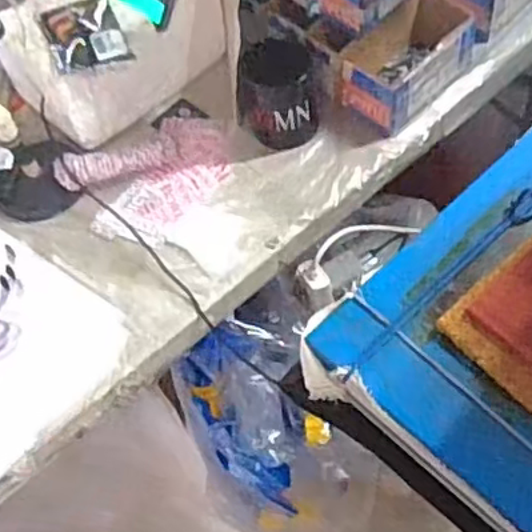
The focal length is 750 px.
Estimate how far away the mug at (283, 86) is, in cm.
87.6
